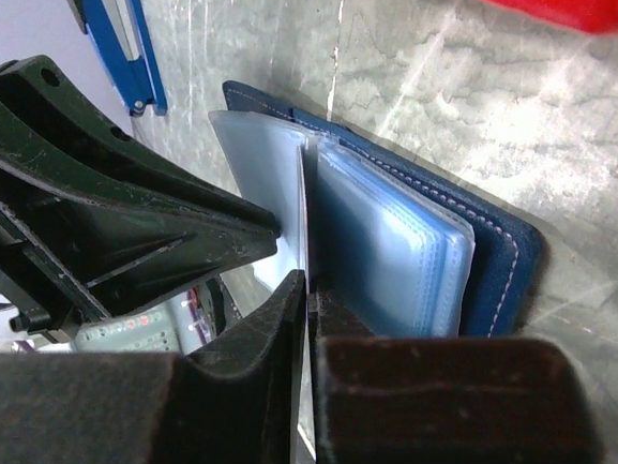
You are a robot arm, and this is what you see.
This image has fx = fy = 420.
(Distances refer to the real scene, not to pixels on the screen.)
distance from point column 386, row 287 to point column 466, row 270 is roughly 2.7 centimetres
Relative to the camera, point column 466, row 270 sits at a depth of 9.3 centimetres.
The estimated depth of point column 345, row 248 from the camera is 13.3 centimetres.
Of point column 386, row 287 and point column 109, row 328, the more distant from the viewpoint is point column 109, row 328.
Along the camera's viewing axis, point column 87, row 139 is 17.9 centimetres out.
As for point column 567, row 65 and point column 247, row 203, the farther away is point column 247, row 203.
Measured in 3D, the distance from point column 345, row 248 to point column 247, row 203 is 7.5 centimetres.
